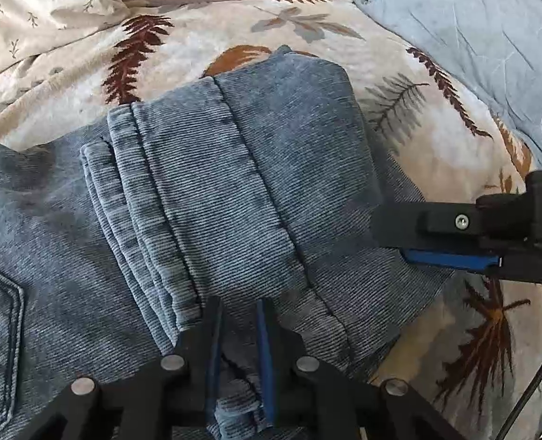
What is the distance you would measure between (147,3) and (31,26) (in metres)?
0.181

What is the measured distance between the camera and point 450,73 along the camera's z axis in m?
0.366

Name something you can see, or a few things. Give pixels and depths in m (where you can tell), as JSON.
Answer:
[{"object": "leaf-print bedspread", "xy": [408, 105], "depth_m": 0.255}, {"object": "grey-blue pillow", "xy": [480, 15]}]

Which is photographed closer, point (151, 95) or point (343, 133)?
point (343, 133)

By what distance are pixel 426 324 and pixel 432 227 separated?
0.246ft

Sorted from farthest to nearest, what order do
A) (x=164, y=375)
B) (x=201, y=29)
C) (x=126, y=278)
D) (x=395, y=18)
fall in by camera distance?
(x=395, y=18) → (x=201, y=29) → (x=126, y=278) → (x=164, y=375)

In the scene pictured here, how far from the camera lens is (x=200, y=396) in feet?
0.207

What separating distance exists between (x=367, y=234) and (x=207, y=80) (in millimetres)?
117

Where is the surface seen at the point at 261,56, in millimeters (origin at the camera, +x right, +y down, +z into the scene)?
(-5, -154, 245)

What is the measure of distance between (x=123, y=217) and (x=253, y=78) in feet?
0.335

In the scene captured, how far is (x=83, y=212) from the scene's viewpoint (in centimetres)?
12.0

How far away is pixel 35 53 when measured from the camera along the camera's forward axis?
210 millimetres

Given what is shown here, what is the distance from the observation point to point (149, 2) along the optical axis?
311 mm

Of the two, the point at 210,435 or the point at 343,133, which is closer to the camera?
the point at 210,435

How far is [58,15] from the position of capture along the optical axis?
19.3 centimetres

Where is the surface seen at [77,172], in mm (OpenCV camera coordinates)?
(-104, -27, 131)

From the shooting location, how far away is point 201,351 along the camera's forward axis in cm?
7.9

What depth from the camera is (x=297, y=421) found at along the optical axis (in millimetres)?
62
